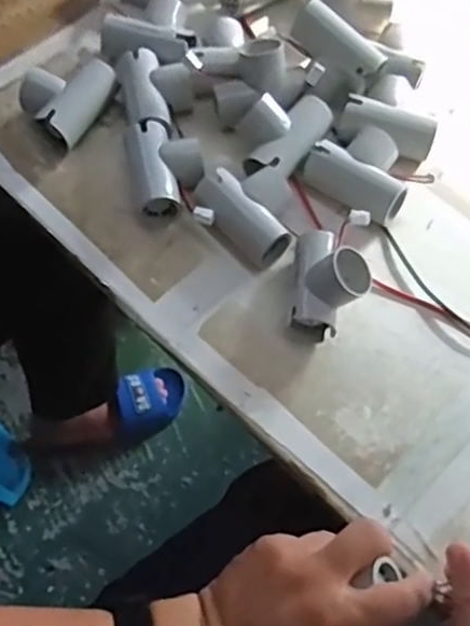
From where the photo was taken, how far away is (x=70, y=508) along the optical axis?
44.81 inches

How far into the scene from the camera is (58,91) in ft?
1.788

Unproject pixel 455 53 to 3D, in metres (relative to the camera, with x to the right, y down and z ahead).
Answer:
(0.190, -0.221, 0.601)

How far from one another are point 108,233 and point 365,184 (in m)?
0.198

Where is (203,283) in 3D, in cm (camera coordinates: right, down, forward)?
(-2.3, -2.0, 49.4)

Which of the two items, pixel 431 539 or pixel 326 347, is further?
pixel 326 347

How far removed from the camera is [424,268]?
1.669 ft

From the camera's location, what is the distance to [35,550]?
1.106 meters

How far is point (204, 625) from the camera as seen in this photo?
0.367 meters

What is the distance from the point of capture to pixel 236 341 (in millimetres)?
470

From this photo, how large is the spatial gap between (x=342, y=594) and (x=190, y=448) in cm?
86.9

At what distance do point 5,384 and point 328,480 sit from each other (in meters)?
0.969

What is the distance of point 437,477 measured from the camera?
42.3cm

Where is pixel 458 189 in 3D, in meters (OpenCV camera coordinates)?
(0.178, -0.097, 0.542)

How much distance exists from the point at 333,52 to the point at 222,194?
0.157 metres

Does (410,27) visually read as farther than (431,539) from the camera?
Yes

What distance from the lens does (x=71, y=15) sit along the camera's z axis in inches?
25.33

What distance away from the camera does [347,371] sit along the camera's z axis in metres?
0.464

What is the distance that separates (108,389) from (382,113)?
2.382ft

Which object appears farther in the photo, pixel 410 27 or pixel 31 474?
pixel 31 474

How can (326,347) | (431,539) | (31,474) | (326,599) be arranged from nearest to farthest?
(326,599)
(431,539)
(326,347)
(31,474)

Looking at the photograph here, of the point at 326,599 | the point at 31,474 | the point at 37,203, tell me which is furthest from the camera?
the point at 31,474

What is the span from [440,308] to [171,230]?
0.686 feet
